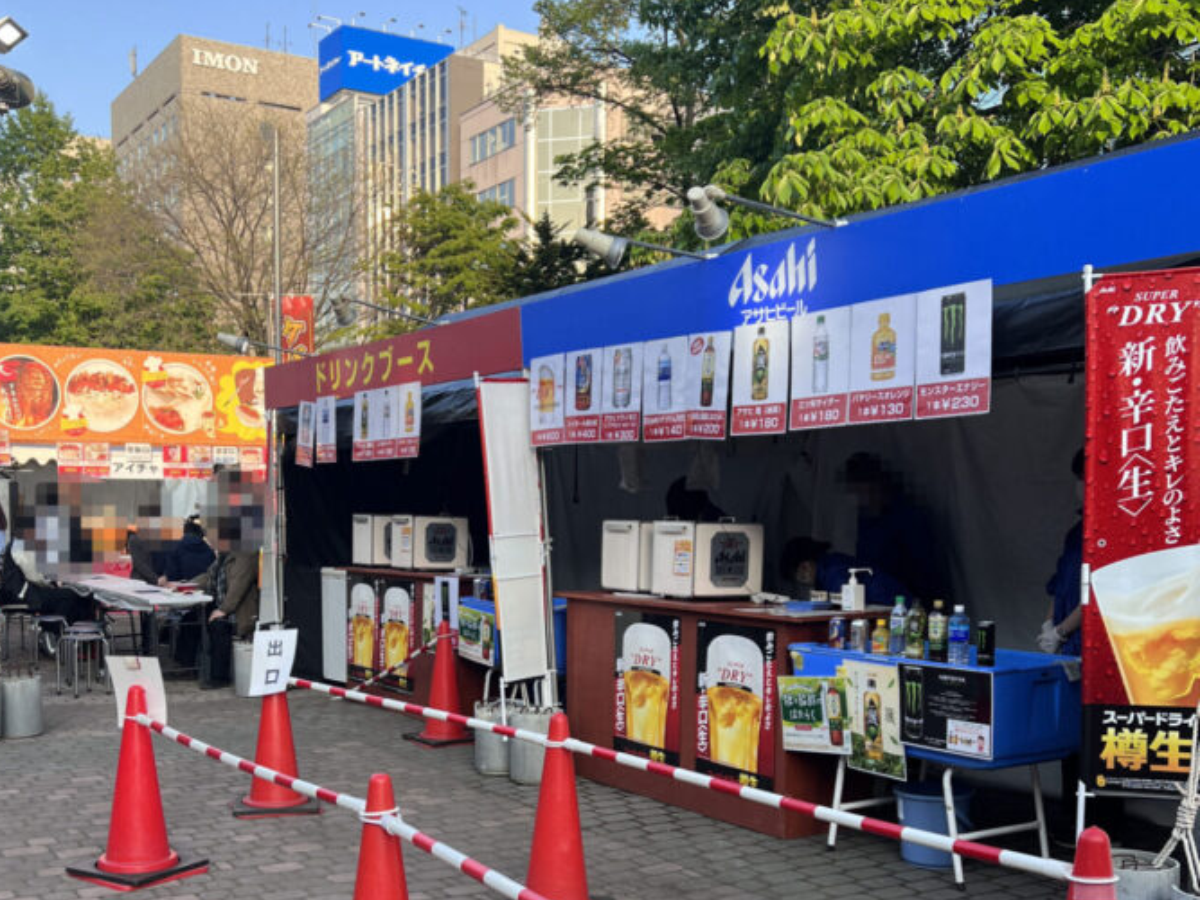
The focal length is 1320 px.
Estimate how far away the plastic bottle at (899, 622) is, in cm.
713.7
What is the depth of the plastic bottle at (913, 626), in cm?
709.8
